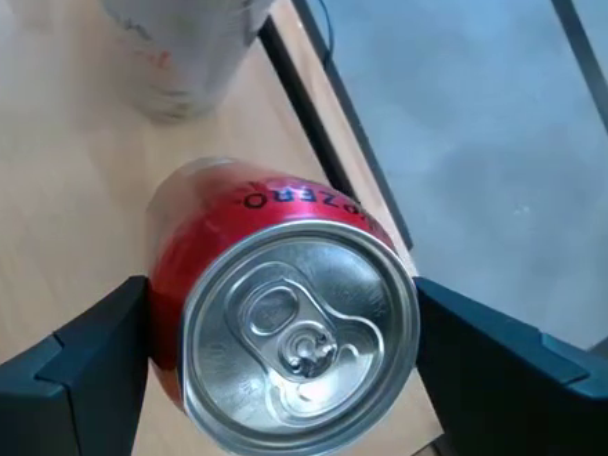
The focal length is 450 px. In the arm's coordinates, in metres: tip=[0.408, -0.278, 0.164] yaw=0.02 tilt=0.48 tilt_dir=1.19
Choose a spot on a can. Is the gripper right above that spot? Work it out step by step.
Can: pixel (267, 321)
Going straight down, the gripper lands at: (290, 297)
Gap right in the picture ≈ -0.009 m
Gap up in the picture ≈ -0.004 m
Picture right, in the arm's axes = (cos(yaw), sin(yaw)) = (cos(0.02), sin(0.02)) = (1.000, 0.020)
Picture up, in the arm's axes = (-sin(yaw), cos(yaw)) = (-0.020, 1.000)
Move = gap right * picture right + gap up * picture up = -0.009 * (1.000, 0.020) + (-0.004) * (-0.020, 1.000) = (-0.009, -0.004) m
New position = tip + move = (0.408, -0.278) + (-0.009, -0.004) = (0.399, -0.282) m
Length of the move = sqrt((-0.009)^2 + (-0.004)^2) = 0.010 m
Lined up (within 0.02 m)? 0.010 < 0.02, so yes
